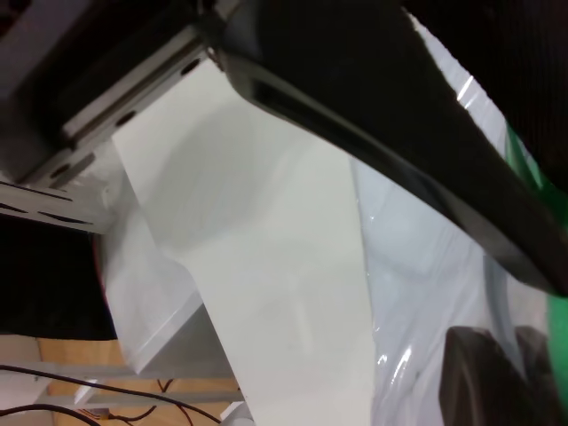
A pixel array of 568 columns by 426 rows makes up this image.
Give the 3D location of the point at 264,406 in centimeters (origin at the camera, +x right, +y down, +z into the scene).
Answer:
(-1.1, 13.4, 38.6)

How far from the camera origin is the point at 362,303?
1.134 ft

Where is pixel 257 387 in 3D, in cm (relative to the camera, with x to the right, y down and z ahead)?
(-1.5, 12.3, 39.3)

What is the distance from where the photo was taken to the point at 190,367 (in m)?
1.019

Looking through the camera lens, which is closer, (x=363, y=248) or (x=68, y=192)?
(x=363, y=248)

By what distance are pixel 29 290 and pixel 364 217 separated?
2.771 ft

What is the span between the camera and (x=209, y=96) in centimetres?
50.0

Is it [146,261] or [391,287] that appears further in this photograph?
[146,261]

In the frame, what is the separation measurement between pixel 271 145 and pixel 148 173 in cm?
17.0

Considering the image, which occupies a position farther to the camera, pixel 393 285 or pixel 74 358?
pixel 74 358

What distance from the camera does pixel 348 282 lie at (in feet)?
1.168

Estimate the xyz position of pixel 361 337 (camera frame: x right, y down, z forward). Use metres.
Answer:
(0.052, 0.076, 0.341)

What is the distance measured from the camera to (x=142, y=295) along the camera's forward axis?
992mm

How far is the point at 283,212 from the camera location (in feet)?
1.340

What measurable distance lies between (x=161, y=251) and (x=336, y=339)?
0.711 ft

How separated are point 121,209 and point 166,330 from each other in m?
0.299

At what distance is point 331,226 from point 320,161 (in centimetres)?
5.2

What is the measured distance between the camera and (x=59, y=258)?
1065 millimetres

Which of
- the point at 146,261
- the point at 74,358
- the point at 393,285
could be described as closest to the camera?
the point at 393,285

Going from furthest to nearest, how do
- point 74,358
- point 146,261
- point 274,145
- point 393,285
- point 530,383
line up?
point 74,358, point 146,261, point 274,145, point 393,285, point 530,383

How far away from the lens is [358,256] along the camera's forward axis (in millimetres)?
354

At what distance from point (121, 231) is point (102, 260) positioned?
0.083m

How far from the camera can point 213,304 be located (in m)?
0.443
